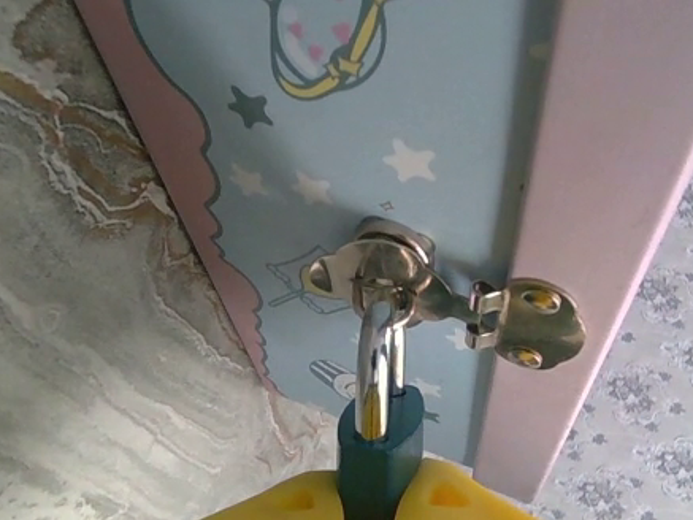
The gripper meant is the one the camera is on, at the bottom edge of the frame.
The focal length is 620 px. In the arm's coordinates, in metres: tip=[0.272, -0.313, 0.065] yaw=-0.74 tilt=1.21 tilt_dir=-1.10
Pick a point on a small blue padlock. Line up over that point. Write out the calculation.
Small blue padlock: pixel (378, 463)
Where the gripper would land: (96, 400)
Offset right in the image ≈ -0.001 m
Offset up in the image ≈ 0.018 m (measured parallel to the ground, though from here the point appears below the landing spot)
Image right, in the arm's axes = (cos(yaw), sin(yaw)) = (cos(-0.74), sin(-0.74)) = (0.738, -0.674)
Image up, in the arm's axes = (-sin(yaw), cos(yaw)) = (0.674, 0.738)
Move = offset right × image right + offset up × image up = -0.001 × (0.738, -0.674) + 0.018 × (0.674, 0.738) = (0.011, 0.014) m
Goal = tip + move = (0.272, -0.313) + (0.011, 0.014) = (0.283, -0.299) m
Distance to move = √(0.011² + 0.014²) = 0.018 m
Lined up already (within 0.02 m)? 0.018 < 0.02, so yes
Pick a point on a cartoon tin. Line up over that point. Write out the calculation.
Cartoon tin: pixel (444, 83)
Where the gripper would land: (96, 400)
Offset right in the image ≈ 0.019 m
Offset up in the image ≈ 0.059 m
Image right, in the arm's axes = (cos(yaw), sin(yaw)) = (cos(-0.74), sin(-0.74)) = (0.738, -0.674)
Image up, in the arm's axes = (-sin(yaw), cos(yaw)) = (0.674, 0.738)
Move = offset right × image right + offset up × image up = 0.019 × (0.738, -0.674) + 0.059 × (0.674, 0.738) = (0.054, 0.031) m
Goal = tip + move = (0.272, -0.313) + (0.054, 0.031) = (0.326, -0.282) m
Distance to move = √(0.054² + 0.031²) = 0.062 m
Lined up already (within 0.02 m)? 0.062 ≥ 0.02, so no
